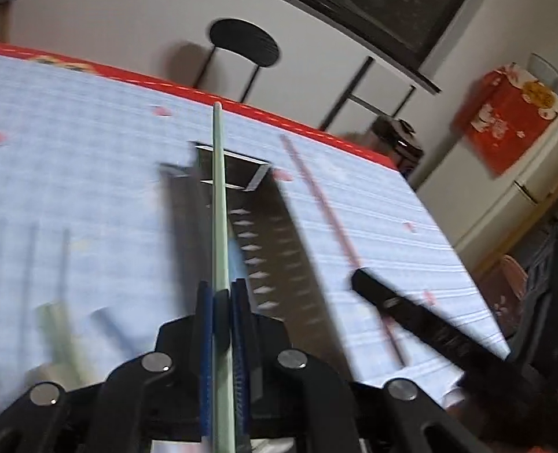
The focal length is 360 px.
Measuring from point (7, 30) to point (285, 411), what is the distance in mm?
1255

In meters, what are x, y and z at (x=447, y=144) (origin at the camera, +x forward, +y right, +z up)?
(2.019, 1.075, 0.488)

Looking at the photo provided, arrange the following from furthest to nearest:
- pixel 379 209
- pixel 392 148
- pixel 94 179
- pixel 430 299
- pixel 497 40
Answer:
pixel 497 40, pixel 392 148, pixel 379 209, pixel 430 299, pixel 94 179

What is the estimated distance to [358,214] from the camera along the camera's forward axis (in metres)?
0.523

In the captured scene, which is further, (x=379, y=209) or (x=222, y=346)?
(x=379, y=209)

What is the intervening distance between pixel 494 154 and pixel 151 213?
6.090ft

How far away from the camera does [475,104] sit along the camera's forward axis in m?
1.735

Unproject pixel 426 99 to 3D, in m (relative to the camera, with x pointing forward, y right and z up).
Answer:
(1.715, 0.813, 0.657)

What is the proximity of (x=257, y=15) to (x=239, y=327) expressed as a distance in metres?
1.290

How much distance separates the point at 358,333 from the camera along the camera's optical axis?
346mm

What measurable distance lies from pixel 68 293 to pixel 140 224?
0.314 ft

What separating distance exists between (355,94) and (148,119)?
134.5cm

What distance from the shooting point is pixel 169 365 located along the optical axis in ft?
0.240

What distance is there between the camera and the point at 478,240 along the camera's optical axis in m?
1.728

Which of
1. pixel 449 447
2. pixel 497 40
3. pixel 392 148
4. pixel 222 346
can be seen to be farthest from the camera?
pixel 497 40

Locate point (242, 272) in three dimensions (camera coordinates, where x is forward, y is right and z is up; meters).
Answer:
(0.316, -0.032, -0.041)

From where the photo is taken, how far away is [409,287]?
463 mm

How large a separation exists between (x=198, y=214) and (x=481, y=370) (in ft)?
0.904

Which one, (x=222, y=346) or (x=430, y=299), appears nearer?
(x=222, y=346)

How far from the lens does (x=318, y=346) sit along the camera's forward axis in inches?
10.99

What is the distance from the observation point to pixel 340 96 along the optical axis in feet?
5.020

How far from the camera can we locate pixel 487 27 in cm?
145.1

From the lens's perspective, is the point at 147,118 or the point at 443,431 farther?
the point at 147,118
